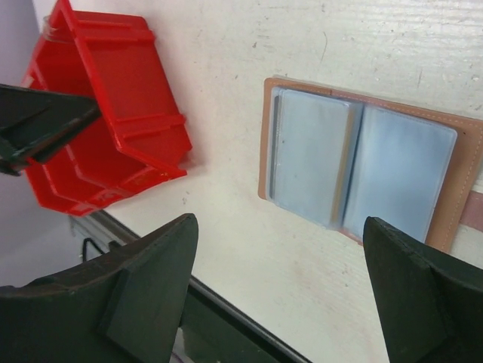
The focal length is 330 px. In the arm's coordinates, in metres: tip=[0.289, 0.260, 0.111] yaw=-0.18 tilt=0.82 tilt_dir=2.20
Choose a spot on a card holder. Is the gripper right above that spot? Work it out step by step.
Card holder: at (409, 187)
Spot straight below the gripper: (367, 170)
Offset right in the picture ≈ 0.031 m
Offset up in the picture ≈ -0.002 m
Picture right, in the arm's axes = (cos(yaw), sin(yaw)) = (cos(-0.18), sin(-0.18)) = (0.984, -0.179)
Picture up, in the arm's axes = (-sin(yaw), cos(yaw)) = (0.179, 0.984)
Move = offset right × picture right + offset up × picture up = 0.031 × (0.984, -0.179) + (-0.002) × (0.179, 0.984) = (0.030, -0.008) m
Target = tip + move = (0.289, 0.260) + (0.030, -0.008) = (0.319, 0.252) m
Distance to move = √(0.030² + (-0.008)²) = 0.031 m
Lined up (within 0.02 m)? 0.031 ≥ 0.02, so no
